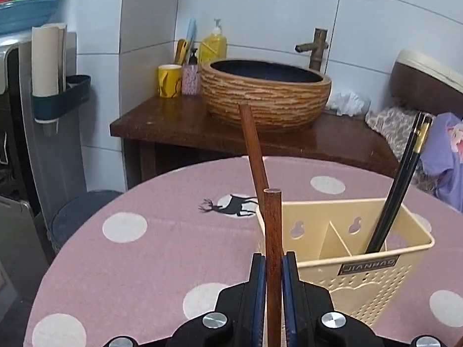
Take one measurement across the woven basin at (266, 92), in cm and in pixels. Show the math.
Real size ≈ 33.9 cm
Edge pixels: (200, 86), (324, 106)
Apparent size = √((324 - 200)² + (106 - 86)²) = 126 px
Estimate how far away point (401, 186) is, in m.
0.273
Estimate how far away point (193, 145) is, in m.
0.744
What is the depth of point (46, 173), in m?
0.676
